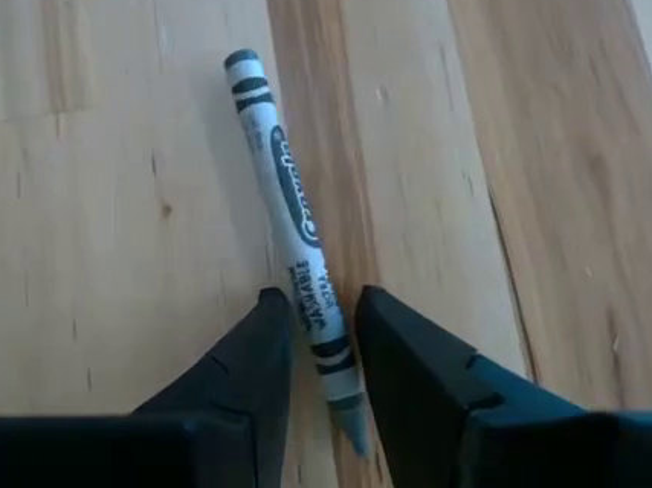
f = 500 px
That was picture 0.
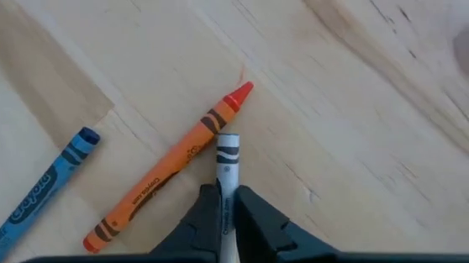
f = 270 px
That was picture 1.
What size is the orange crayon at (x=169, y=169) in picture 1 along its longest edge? Looks like 94 millimeters.
